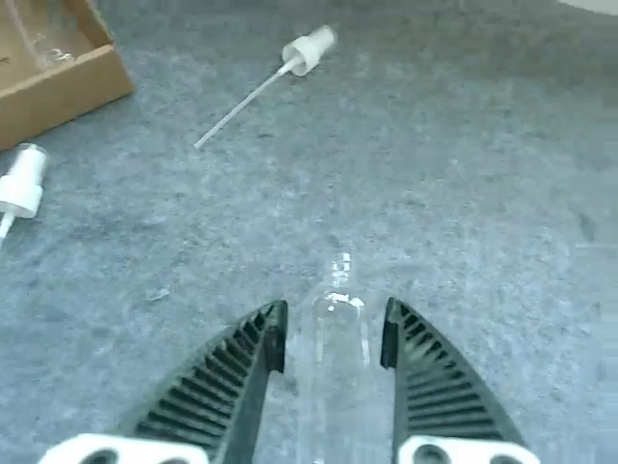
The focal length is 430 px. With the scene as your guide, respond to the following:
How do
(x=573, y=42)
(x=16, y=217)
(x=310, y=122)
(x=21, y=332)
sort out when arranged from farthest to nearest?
(x=573, y=42) → (x=310, y=122) → (x=16, y=217) → (x=21, y=332)

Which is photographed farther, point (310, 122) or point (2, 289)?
point (310, 122)

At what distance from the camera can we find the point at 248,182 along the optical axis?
0.930ft

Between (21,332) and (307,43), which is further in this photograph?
(307,43)

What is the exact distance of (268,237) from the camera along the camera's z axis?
270 mm

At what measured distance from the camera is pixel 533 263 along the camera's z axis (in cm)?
28.3

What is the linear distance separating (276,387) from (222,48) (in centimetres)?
24.4

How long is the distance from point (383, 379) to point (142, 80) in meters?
0.255

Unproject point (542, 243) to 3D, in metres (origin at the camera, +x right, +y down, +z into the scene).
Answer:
(0.147, 0.007, 0.290)

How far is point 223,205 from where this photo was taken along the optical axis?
275mm

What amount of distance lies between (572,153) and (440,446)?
315mm

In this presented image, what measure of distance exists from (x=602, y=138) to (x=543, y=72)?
70 millimetres

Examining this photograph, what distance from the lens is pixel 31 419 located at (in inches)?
8.58

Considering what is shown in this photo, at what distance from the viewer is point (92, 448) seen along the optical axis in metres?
0.070

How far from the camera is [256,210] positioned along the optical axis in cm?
27.6

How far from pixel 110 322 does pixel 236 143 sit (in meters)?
0.135

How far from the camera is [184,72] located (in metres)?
0.314

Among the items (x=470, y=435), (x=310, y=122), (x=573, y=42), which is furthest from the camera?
(x=573, y=42)

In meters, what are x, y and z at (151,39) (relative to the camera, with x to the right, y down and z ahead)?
(-0.125, -0.143, 0.323)

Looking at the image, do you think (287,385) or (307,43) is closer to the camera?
(287,385)

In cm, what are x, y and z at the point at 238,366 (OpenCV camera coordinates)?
(-1.9, 3.1, 10.0)

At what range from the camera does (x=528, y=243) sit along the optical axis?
289 mm

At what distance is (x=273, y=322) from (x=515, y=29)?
1.196 ft
